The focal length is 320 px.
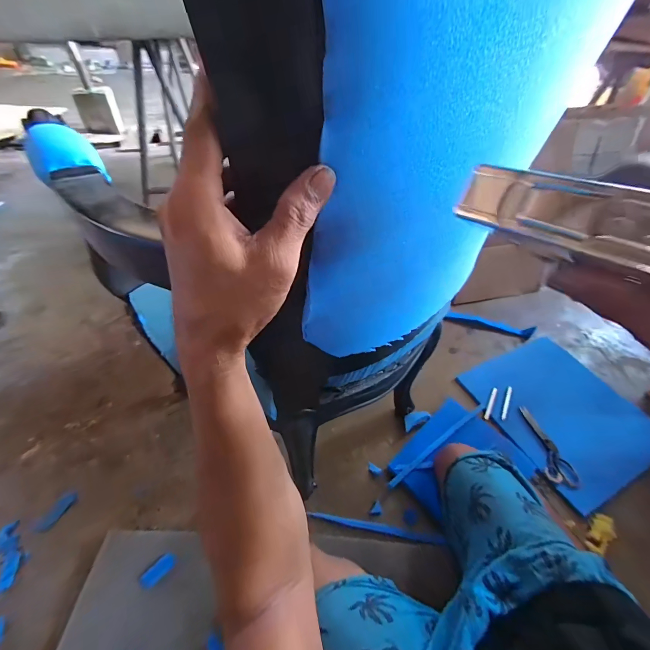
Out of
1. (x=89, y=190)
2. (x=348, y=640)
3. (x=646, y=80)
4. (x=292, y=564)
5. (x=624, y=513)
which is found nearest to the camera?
(x=292, y=564)

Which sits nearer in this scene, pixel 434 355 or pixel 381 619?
pixel 381 619

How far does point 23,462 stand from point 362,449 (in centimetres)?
85.8

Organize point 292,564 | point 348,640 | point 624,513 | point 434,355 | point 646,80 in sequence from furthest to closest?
point 646,80, point 434,355, point 624,513, point 348,640, point 292,564

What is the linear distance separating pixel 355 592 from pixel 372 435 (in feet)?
1.277

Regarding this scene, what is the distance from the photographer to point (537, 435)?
0.856 meters

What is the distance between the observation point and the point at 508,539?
0.528m

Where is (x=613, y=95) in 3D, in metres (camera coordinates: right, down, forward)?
(1.340, -1.066, 1.465)

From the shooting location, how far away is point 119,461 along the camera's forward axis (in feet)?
2.551

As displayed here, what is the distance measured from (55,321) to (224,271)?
1452mm

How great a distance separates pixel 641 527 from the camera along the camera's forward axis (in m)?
0.727

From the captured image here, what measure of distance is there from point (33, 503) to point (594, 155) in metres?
2.049

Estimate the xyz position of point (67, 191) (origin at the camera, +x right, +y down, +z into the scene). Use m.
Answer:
(-0.237, -0.123, 0.290)

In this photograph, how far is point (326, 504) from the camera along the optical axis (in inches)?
29.94

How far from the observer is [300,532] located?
26.7 cm

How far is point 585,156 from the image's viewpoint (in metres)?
1.207

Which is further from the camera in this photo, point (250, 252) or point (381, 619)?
point (381, 619)

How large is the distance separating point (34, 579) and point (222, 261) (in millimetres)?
888

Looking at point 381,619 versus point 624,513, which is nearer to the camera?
point 381,619

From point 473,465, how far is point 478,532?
0.123m

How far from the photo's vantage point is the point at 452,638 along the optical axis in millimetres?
444

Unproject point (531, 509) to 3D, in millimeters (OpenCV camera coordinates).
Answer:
(371, 331, 566)

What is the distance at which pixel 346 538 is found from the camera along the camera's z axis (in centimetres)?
63.6
